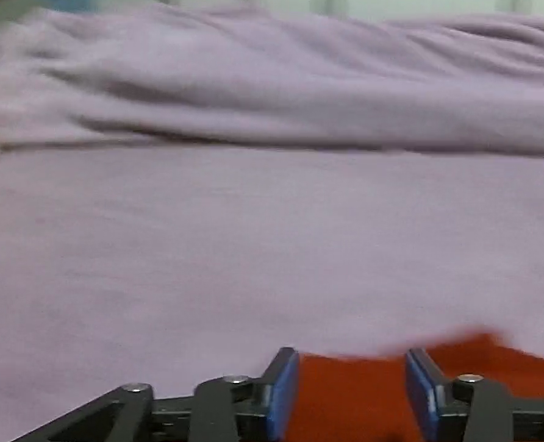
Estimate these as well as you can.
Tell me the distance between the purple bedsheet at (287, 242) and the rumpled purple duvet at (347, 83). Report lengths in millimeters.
approximately 291 millimeters
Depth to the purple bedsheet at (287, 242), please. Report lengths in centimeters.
approximately 39.1 centimeters
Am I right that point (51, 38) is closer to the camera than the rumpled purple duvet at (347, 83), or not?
nope
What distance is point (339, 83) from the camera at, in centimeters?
approximately 59.1 centimeters
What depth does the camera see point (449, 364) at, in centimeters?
approximately 23.3 centimeters
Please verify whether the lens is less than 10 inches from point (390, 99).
nope
